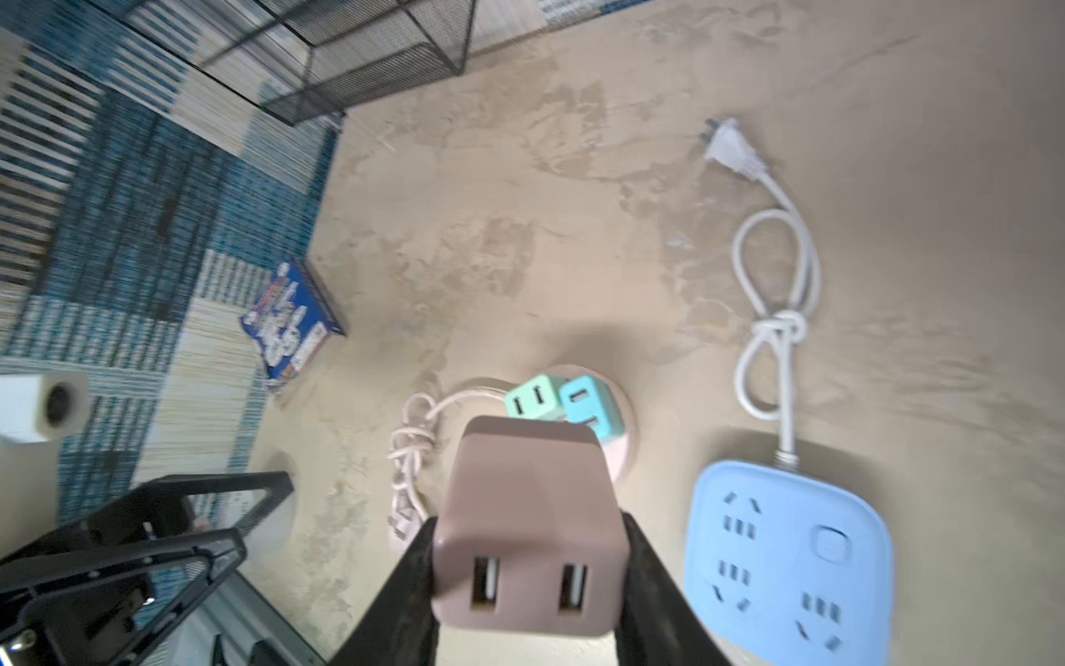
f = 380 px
width of the plug seen at 530,539 in scene (centimetres):
3.8
